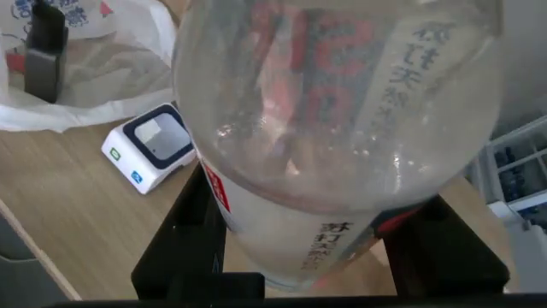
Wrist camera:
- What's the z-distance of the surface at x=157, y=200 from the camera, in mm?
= 424
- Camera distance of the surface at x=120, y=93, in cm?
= 46
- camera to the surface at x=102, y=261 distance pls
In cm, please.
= 34
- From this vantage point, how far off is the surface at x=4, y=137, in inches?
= 14
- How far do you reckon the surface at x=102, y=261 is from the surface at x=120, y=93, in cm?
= 27
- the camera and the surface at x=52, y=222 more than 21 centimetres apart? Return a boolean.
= True
